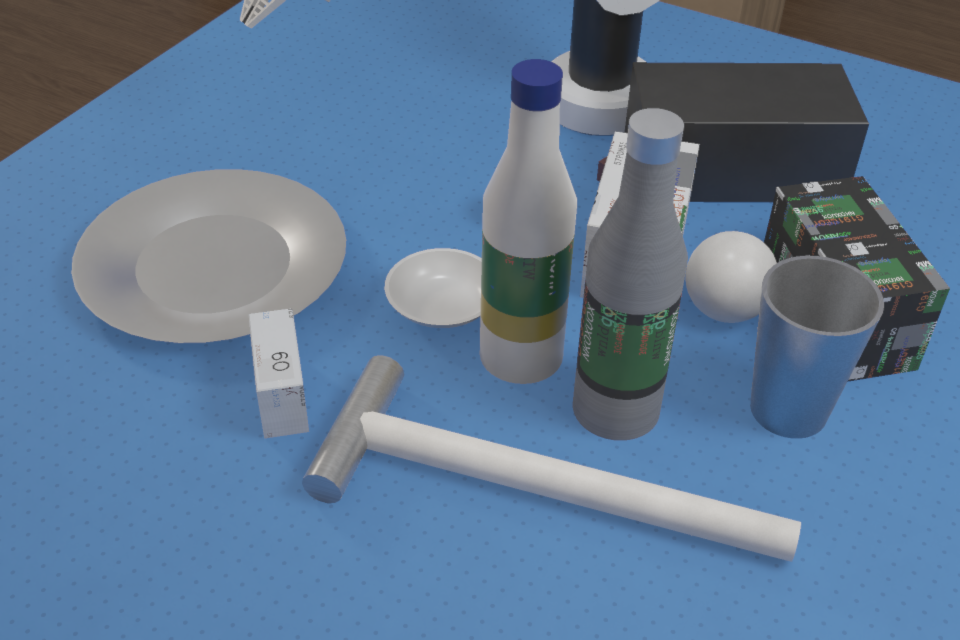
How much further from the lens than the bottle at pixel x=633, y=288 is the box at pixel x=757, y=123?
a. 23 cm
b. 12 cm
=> a
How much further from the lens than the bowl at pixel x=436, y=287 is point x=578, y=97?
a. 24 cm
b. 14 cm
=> b
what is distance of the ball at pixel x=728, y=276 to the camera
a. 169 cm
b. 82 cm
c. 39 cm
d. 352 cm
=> b
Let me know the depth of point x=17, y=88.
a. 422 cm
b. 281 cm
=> b
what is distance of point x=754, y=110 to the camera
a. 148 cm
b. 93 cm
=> b
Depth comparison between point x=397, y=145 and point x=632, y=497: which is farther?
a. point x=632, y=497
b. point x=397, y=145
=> b
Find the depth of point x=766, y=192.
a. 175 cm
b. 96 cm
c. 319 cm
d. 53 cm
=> b
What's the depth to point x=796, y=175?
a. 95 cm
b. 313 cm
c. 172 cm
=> a
